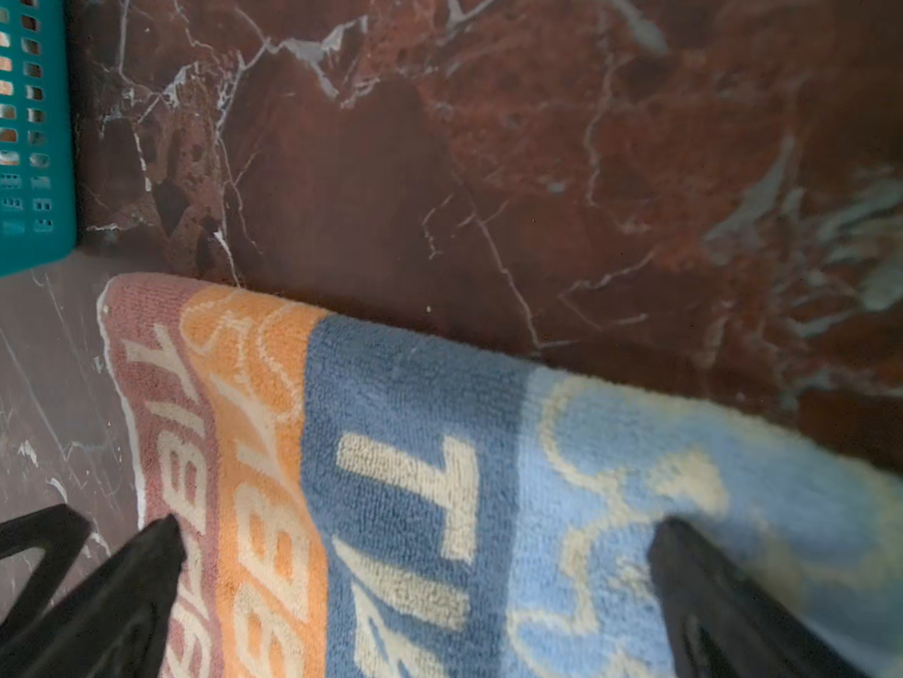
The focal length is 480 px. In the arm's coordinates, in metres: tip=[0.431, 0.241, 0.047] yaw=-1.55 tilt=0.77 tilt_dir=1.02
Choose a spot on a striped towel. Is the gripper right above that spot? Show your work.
Striped towel: pixel (421, 494)
Spot straight below the gripper: (467, 491)
Gap right in the picture ≈ -0.013 m
Gap up in the picture ≈ -0.004 m
Picture right, in the arm's axes = (cos(yaw), sin(yaw)) = (cos(-1.55), sin(-1.55)) = (0.021, -1.000)
Picture up, in the arm's axes = (-sin(yaw), cos(yaw)) = (1.000, 0.021)
Move = gap right × picture right + gap up × picture up = -0.013 × (0.021, -1.000) + (-0.004) × (1.000, 0.021) = (-0.004, 0.013) m
New position = tip + move = (0.431, 0.241) + (-0.004, 0.013) = (0.427, 0.254) m
Distance to move = √((-0.004)² + 0.013²) = 0.014 m
Lined up (within 0.02 m)? 0.014 < 0.02, so yes
